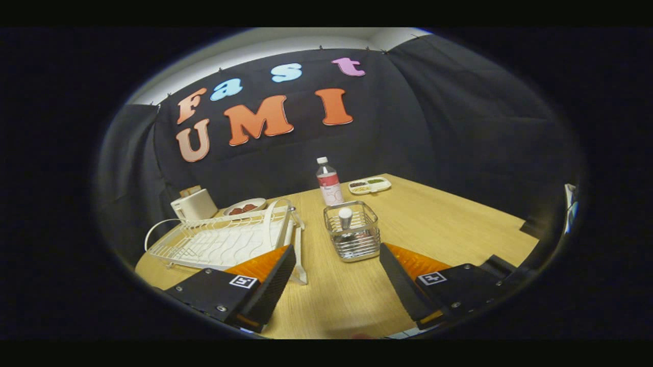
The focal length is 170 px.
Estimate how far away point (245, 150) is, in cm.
72.7
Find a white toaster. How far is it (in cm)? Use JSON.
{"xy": [193, 205], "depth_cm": 51.9}
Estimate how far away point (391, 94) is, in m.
0.717
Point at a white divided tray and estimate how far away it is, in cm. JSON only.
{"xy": [370, 185], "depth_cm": 57.6}
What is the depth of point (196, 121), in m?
0.642
